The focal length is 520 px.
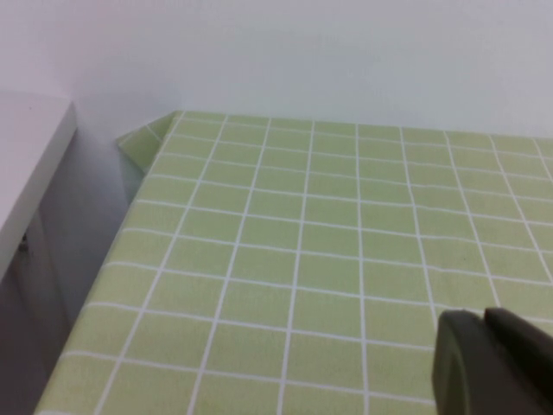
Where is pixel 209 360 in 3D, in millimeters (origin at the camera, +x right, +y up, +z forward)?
(-39, -86, 317)

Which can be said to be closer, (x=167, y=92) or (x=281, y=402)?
(x=281, y=402)

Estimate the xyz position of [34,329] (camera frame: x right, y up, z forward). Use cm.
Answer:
(-33.5, -15.5, 74.0)

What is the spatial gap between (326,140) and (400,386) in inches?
11.76

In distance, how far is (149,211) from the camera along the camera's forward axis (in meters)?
0.43

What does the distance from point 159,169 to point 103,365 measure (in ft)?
0.72

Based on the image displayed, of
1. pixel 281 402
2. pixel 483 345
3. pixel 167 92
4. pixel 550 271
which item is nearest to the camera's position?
pixel 483 345

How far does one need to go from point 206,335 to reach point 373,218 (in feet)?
0.62

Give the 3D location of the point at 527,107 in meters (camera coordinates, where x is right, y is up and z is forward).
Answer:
(0.272, 0.120, 0.567)

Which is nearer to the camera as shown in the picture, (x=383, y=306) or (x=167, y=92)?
(x=383, y=306)

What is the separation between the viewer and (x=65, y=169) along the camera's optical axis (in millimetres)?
648

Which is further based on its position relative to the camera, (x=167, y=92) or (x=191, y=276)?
(x=167, y=92)

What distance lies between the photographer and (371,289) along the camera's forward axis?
38.2 centimetres

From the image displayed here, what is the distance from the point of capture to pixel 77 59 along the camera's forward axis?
1.834ft

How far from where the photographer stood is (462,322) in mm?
103

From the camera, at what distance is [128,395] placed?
293mm

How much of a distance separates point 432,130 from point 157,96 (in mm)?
306

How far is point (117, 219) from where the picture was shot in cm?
69.2

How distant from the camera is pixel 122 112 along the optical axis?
59.5 cm

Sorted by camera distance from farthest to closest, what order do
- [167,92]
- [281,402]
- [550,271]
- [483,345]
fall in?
[167,92]
[550,271]
[281,402]
[483,345]

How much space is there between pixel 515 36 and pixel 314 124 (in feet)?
0.70

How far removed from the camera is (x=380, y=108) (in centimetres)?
57.6
